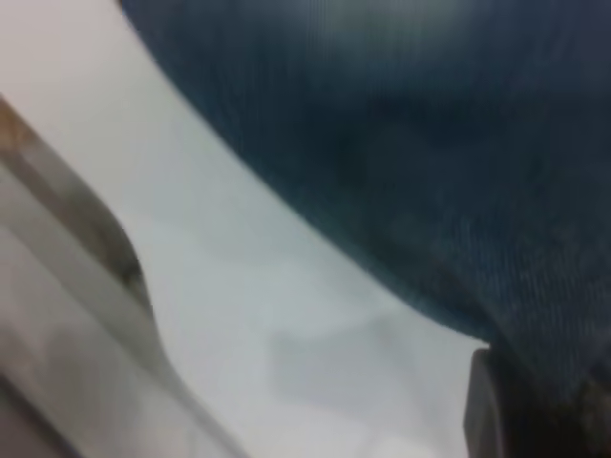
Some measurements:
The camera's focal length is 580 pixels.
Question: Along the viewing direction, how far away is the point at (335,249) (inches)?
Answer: 8.6 in, roughly.

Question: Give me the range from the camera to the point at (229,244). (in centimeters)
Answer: 22.4 cm or so.

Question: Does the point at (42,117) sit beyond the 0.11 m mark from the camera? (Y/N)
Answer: Y

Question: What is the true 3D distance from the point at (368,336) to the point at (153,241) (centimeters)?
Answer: That's roughly 9.1 cm.

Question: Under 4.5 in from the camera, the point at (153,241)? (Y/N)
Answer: N

